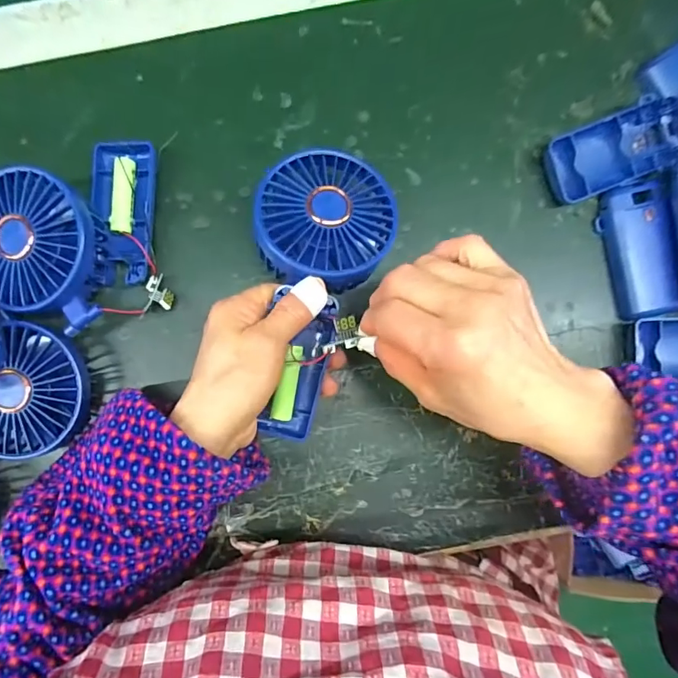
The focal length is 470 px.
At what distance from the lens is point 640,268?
36.9 centimetres

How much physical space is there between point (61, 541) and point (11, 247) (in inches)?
7.06

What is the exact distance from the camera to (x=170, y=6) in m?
0.346

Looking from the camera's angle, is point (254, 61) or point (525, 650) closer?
point (525, 650)

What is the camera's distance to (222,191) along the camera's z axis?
0.341 m

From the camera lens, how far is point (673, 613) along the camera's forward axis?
0.295 m

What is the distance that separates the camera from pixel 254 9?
0.356 m

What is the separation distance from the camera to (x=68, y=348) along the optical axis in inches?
11.12

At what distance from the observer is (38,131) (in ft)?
1.063

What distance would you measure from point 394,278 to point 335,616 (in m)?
0.173

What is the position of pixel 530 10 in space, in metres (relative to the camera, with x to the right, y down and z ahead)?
(0.129, -0.226, 0.385)

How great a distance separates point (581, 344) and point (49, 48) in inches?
16.86

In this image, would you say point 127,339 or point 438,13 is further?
point 438,13

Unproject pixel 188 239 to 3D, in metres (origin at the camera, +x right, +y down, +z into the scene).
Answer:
(-0.110, -0.069, 0.334)

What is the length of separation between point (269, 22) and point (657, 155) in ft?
0.942

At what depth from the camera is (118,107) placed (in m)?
0.335

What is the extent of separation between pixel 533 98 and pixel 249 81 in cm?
20.2

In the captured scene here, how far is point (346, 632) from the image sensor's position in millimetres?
211

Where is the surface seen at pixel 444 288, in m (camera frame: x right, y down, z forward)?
(0.049, -0.023, 0.246)

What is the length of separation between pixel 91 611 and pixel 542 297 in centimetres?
36.4

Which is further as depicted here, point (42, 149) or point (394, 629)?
point (42, 149)

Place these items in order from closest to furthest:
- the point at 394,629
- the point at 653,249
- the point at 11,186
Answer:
the point at 394,629, the point at 11,186, the point at 653,249

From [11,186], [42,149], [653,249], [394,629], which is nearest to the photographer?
[394,629]
